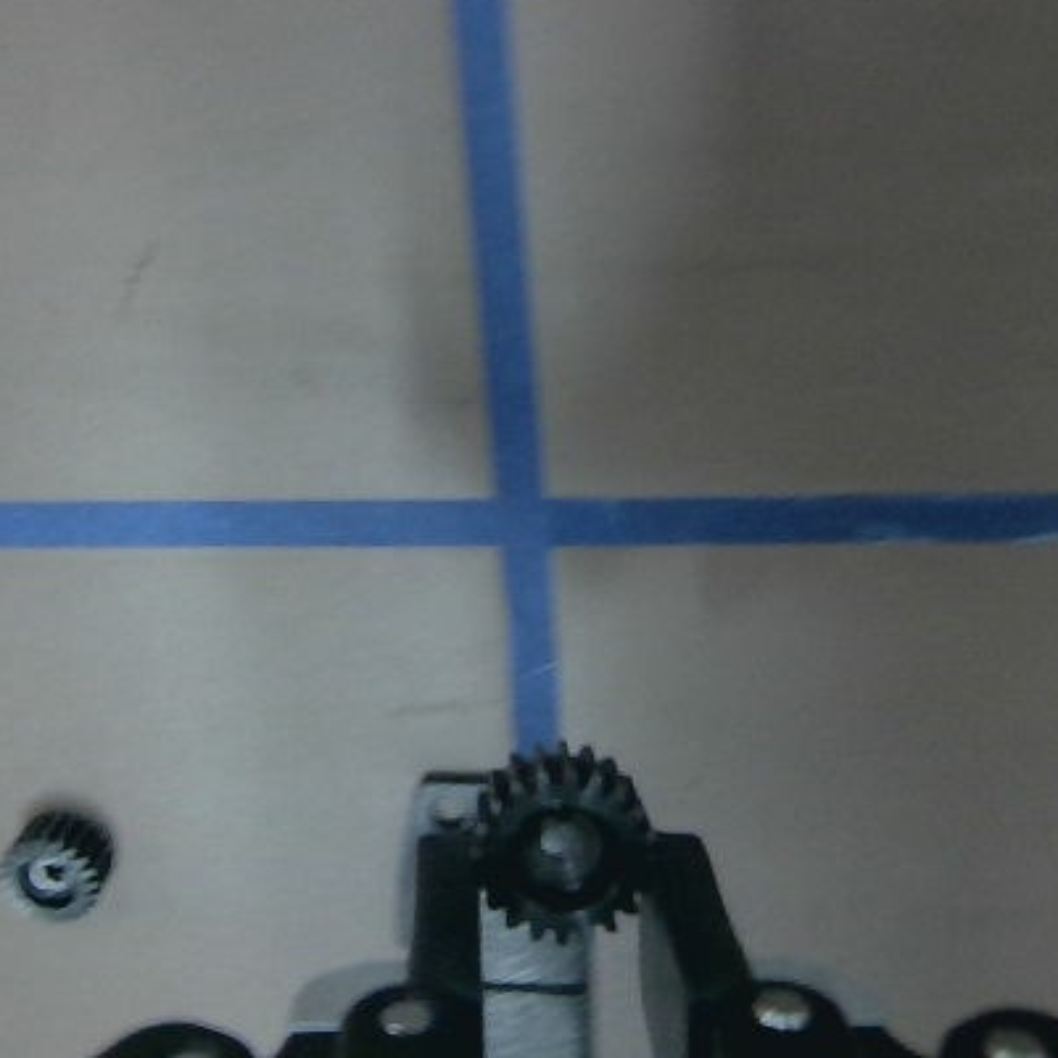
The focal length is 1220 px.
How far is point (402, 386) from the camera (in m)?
0.229
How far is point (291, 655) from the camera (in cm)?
24.6
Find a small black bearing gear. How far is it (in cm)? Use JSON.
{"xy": [565, 824], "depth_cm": 16.2}
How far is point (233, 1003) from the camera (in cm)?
27.1
